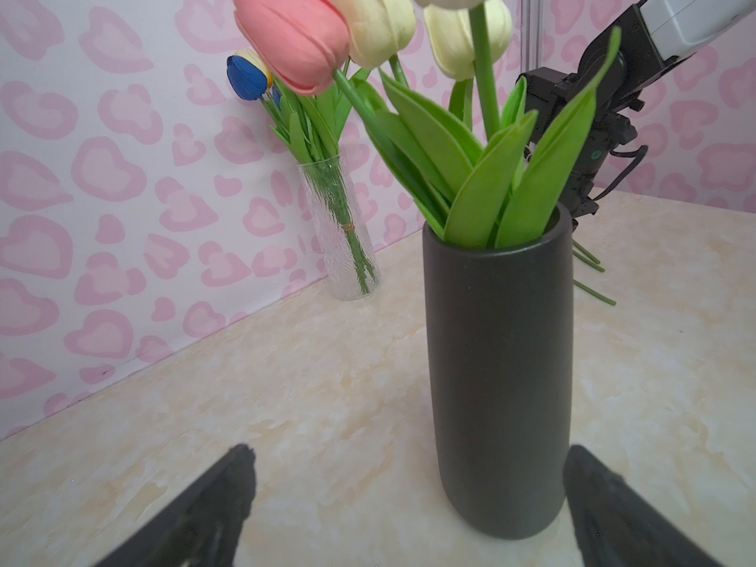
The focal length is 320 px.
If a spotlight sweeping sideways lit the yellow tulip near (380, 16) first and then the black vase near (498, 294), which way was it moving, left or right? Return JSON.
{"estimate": "right"}

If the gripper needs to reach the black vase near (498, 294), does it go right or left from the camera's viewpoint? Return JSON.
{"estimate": "right"}

